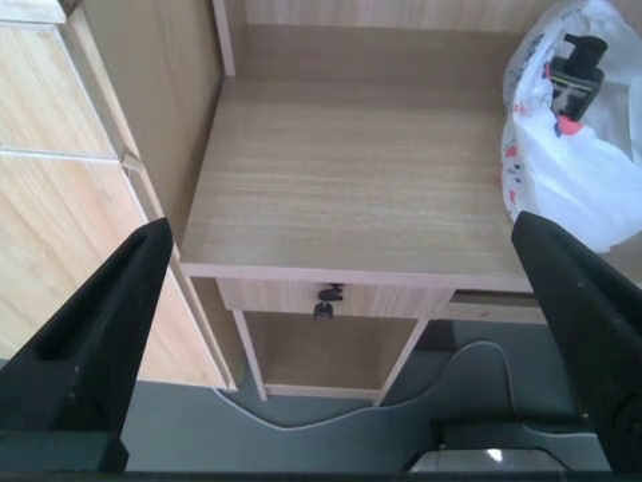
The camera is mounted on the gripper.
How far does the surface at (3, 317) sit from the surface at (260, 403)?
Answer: 58.9 cm
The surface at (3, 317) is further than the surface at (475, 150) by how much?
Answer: 19.2 cm
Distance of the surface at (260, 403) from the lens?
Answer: 109.0 cm
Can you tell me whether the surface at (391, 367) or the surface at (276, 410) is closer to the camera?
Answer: The surface at (391, 367)
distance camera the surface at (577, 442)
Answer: 108.2 cm
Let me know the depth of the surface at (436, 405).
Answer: 110.9 cm
